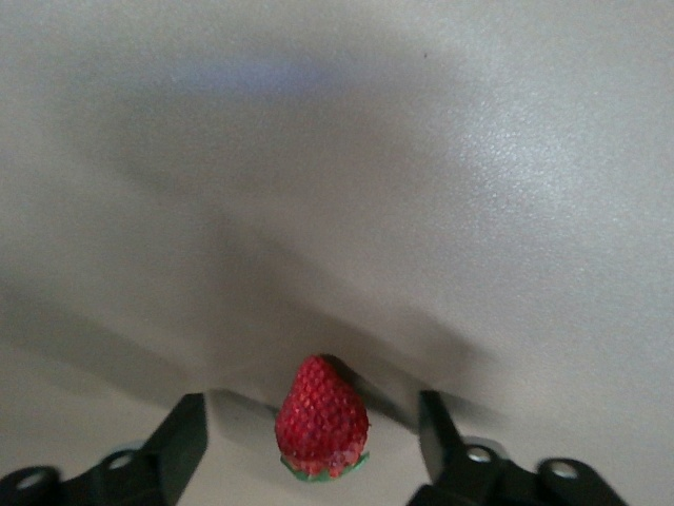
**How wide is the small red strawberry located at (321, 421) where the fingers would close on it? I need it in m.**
~0.03 meters.

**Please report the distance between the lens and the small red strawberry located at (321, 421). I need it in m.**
~0.13 meters.

